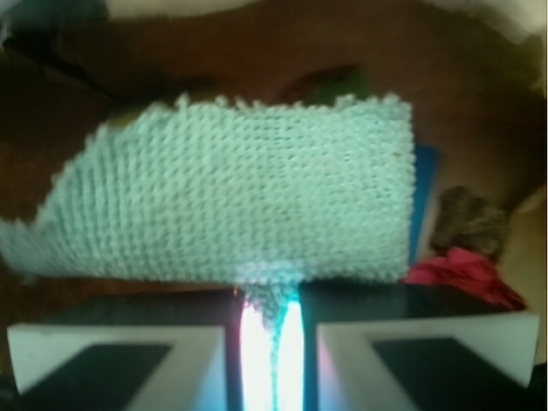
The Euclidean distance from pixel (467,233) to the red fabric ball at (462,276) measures 0.02 meters.
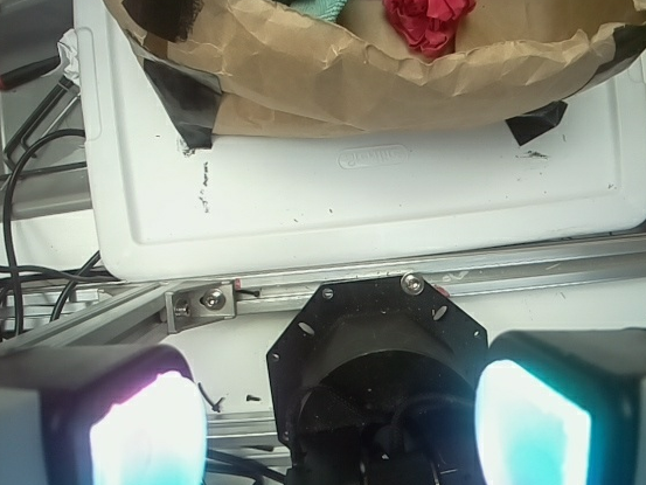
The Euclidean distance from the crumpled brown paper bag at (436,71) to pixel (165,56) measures 0.12 meters.
